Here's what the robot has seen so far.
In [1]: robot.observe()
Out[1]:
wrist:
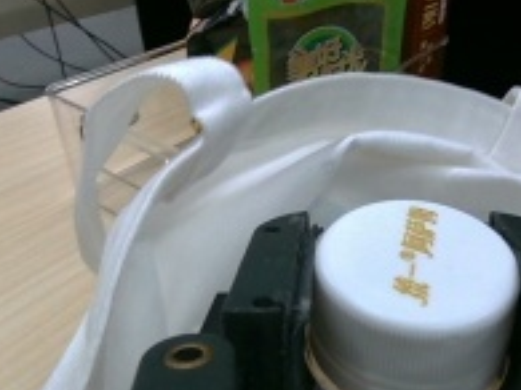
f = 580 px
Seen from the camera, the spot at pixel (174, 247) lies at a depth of 18.8 centimetres.
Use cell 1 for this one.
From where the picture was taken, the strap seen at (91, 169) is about 18.8 centimetres away.
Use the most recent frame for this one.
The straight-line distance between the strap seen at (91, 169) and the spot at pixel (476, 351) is 14.6 centimetres.
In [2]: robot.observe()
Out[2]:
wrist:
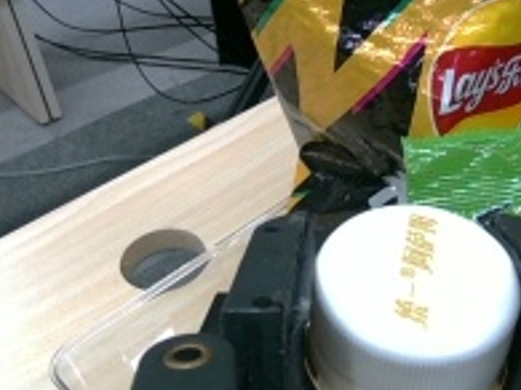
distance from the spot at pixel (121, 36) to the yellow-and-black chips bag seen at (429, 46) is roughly 196.0 centimetres
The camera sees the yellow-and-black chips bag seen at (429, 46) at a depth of 17.8 centimetres.
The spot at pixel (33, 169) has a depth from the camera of 152.1 centimetres.
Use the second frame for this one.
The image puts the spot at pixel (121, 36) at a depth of 201.4 centimetres.
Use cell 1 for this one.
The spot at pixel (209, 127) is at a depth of 15.6 centimetres.
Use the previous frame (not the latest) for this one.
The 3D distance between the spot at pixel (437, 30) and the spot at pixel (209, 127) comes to 31.8 centimetres.
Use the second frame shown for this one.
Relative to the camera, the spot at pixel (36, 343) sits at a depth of 31.6 centimetres.
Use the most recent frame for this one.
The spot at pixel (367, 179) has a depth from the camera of 22.1 centimetres.
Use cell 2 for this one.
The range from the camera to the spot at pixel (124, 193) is 40.3 centimetres.
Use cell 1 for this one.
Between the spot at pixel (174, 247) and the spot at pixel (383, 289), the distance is 12.7 centimetres.
